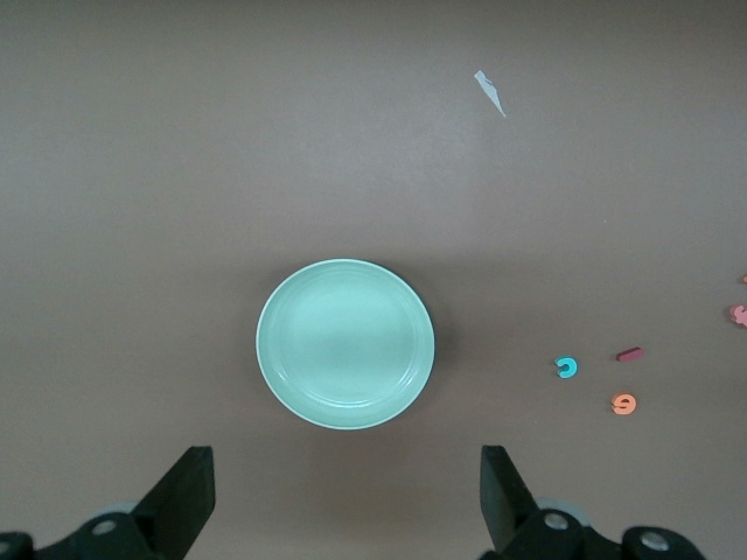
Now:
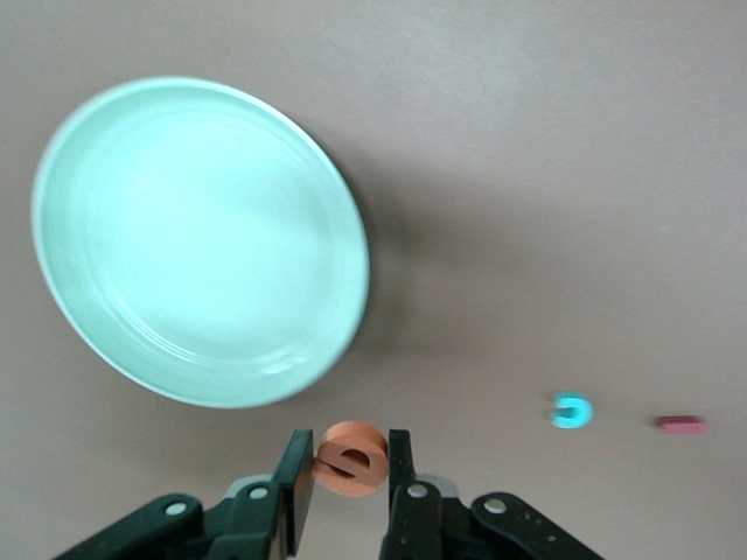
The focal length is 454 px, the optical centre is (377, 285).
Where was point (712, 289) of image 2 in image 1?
[610, 276]
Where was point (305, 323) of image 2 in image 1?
[406, 364]
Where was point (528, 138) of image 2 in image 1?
[487, 234]
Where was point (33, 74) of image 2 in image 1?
[238, 281]
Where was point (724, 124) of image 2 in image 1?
[576, 199]
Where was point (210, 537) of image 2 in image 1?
on the gripper
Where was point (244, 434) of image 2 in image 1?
[387, 445]
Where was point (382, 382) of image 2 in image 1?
[457, 385]
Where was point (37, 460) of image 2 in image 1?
[264, 506]
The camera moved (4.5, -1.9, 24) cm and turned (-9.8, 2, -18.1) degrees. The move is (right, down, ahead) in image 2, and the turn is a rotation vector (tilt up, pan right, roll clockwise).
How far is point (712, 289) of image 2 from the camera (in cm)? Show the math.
Match in image 1: (610, 276)
Lens distortion: small
Corrected for the turn = (610, 276) rotated by (9.8, -2, 18.1) degrees = (595, 270)
Shift in x = 595 - 712 = -117 px
Pixels from centre = 595 - 377 = 218 px
Depth = (focal length * move right - pixels from centre * move ahead) / shift = (454 * 4.5 - 218 * 24) / (-117) = (2043 - 5232) / (-117) = -3189 / (-117) = 27.3 cm
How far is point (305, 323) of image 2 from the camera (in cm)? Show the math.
Match in image 1: (406, 364)
Lens distortion: small
Corrected for the turn = (406, 364) rotated by (9.8, -2, 18.1) degrees = (377, 289)
Shift in x = 377 - 305 = 72 px
Pixels from centre = 377 - 377 = 0 px
Depth = (focal length * move right - pixels from centre * move ahead) / shift = (454 * 4.5 - 0 * 24) / 72 = (2043 - 0) / 72 = 2043 / 72 = 28.4 cm
